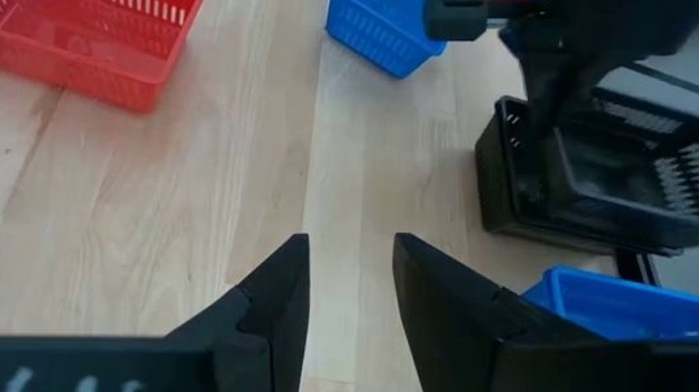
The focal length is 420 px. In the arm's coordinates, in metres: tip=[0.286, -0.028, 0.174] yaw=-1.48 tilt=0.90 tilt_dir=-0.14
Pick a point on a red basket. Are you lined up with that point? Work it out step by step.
Red basket: pixel (68, 11)
Where the gripper would land if lowered vertically: (246, 345)
Offset right in the picture ~ -0.161 m
Offset up in the picture ~ 0.238 m
Picture right, in the arm's axes = (cos(yaw), sin(yaw)) = (cos(-1.48), sin(-1.48)) = (0.091, -0.996)
Picture up, in the arm's axes = (-sin(yaw), cos(yaw)) = (0.996, 0.091)
Move = offset right * picture right + offset up * picture up = -0.161 * (0.091, -0.996) + 0.238 * (0.996, 0.091) = (0.222, 0.182) m
New position = tip + move = (0.286, -0.028) + (0.222, 0.182) = (0.508, 0.154) m
Distance to move = sqrt(0.222**2 + 0.182**2) = 0.287 m
Lined up (within 0.02 m)? 0.287 >= 0.02, so no
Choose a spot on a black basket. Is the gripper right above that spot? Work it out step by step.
Black basket: pixel (631, 150)
Where the gripper would land if lowered vertically: (246, 345)
Offset right in the picture ~ 0.327 m
Offset up in the picture ~ 0.171 m
Picture right, in the arm's axes = (cos(yaw), sin(yaw)) = (cos(-1.48), sin(-1.48)) = (0.091, -0.996)
Picture up, in the arm's axes = (-sin(yaw), cos(yaw)) = (0.996, 0.091)
Move = offset right * picture right + offset up * picture up = 0.327 * (0.091, -0.996) + 0.171 * (0.996, 0.091) = (0.200, -0.310) m
New position = tip + move = (0.286, -0.028) + (0.200, -0.310) = (0.486, -0.338) m
Distance to move = sqrt(0.200**2 + (-0.310)**2) = 0.369 m
Lined up (within 0.02 m)? 0.369 >= 0.02, so no
